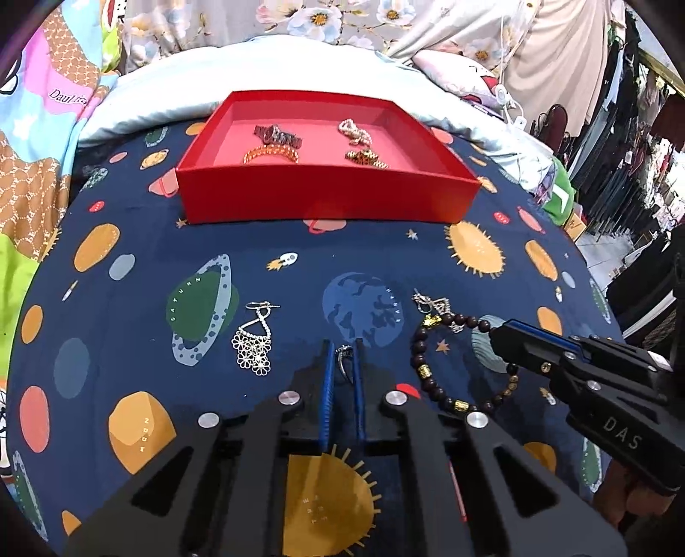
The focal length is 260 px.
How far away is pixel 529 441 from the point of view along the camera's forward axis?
4.68 inches

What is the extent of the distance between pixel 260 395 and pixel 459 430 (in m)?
0.095

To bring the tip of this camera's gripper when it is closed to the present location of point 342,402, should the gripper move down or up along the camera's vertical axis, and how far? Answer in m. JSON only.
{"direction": "down", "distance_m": 0.029}

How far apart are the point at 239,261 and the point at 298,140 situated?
182 mm

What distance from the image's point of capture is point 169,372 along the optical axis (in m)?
0.114

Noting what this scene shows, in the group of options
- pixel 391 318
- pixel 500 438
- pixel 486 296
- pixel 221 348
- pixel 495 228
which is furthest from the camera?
pixel 495 228

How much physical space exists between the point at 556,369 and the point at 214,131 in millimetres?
333

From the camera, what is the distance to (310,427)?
71 mm

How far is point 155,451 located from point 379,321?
15.2cm

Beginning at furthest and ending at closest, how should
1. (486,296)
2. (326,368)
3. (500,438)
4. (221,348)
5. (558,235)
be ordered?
(558,235)
(486,296)
(221,348)
(326,368)
(500,438)

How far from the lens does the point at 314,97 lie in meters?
0.309

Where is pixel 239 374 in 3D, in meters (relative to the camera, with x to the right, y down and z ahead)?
(-0.054, 0.050, 0.124)

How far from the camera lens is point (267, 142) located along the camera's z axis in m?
0.270

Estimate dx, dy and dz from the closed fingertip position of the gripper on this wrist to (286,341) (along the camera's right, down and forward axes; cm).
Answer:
(-3.1, 0.0, 1.0)

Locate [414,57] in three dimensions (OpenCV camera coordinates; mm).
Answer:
(321, -992, 839)

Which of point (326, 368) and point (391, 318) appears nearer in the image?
point (326, 368)

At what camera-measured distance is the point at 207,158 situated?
0.207 meters

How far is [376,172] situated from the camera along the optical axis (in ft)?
0.567

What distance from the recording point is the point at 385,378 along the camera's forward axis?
91 mm

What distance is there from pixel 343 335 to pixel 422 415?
0.085 metres

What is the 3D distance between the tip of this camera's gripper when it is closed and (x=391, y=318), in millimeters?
46

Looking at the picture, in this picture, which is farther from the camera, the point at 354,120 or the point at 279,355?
the point at 354,120

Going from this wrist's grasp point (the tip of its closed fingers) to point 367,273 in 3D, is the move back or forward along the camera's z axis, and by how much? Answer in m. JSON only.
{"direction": "forward", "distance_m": 0.050}

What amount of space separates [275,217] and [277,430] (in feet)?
0.516

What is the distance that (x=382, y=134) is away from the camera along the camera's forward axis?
13.50 inches

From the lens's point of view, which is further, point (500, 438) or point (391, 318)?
point (391, 318)

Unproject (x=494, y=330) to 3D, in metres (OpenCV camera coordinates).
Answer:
(0.087, 0.029, 0.131)
